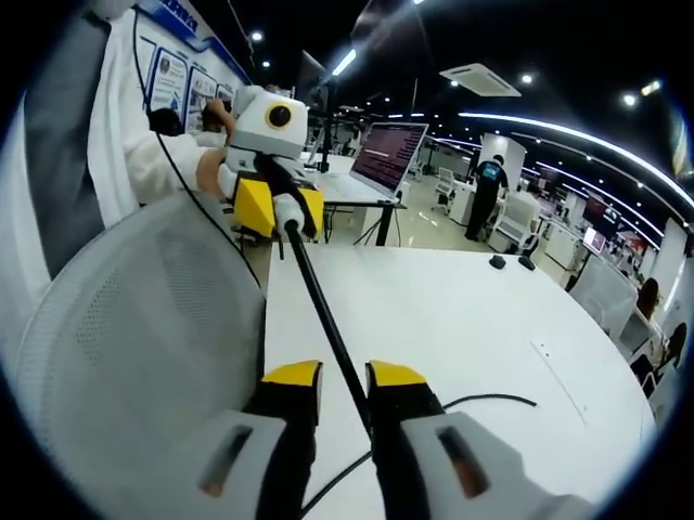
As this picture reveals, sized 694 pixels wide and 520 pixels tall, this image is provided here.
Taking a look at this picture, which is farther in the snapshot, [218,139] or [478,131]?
[478,131]

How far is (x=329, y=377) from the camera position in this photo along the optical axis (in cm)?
29.7

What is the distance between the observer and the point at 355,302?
453 mm

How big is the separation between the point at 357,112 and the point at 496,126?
134.30 inches

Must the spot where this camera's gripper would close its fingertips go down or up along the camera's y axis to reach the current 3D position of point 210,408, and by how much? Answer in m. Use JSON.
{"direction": "down", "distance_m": 0.105}

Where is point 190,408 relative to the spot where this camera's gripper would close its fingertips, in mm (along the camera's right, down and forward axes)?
(-167, 91, 34)

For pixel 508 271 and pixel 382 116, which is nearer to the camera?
pixel 508 271

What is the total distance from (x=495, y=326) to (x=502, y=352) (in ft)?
0.278

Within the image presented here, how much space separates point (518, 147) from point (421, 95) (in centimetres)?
280.9

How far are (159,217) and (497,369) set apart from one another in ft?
1.903

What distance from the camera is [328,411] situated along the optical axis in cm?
25.0

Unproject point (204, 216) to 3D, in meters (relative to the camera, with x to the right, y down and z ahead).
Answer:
(-0.209, -0.068, 0.284)

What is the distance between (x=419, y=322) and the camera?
1.408ft

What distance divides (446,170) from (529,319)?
13.592ft

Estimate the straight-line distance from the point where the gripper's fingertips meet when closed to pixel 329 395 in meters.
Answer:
0.189

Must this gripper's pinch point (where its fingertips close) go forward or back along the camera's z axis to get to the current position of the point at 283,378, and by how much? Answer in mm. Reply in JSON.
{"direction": "back", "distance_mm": 41}

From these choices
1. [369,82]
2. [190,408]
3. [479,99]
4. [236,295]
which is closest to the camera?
[190,408]

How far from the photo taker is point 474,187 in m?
3.500

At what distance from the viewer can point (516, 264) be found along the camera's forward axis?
812 mm

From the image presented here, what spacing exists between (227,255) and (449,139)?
608.2 cm

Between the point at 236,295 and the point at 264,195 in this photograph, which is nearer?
the point at 264,195

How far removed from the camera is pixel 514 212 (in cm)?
218.2

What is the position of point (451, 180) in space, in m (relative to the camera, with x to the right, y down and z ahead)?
(1.987, -1.566, 3.830)

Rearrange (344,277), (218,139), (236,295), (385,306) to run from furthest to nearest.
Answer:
1. (218,139)
2. (344,277)
3. (385,306)
4. (236,295)

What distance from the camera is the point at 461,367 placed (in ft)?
1.095

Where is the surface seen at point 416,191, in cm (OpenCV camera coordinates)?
(165.5, -169.6, 506.6)

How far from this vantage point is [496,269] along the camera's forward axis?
0.723m
